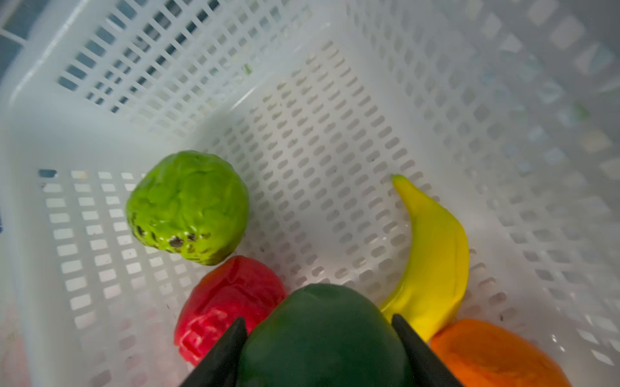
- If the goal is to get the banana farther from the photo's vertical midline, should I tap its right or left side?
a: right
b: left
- b
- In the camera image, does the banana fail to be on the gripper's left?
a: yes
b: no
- a
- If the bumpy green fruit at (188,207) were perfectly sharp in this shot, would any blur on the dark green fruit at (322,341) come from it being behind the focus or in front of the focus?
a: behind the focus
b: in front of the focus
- b
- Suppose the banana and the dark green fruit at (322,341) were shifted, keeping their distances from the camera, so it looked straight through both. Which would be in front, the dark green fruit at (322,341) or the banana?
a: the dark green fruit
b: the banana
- a
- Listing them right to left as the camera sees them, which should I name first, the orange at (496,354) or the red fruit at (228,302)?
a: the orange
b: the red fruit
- a
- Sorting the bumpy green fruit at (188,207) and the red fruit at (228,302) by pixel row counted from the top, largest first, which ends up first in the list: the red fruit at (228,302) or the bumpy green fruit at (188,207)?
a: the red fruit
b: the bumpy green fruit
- a
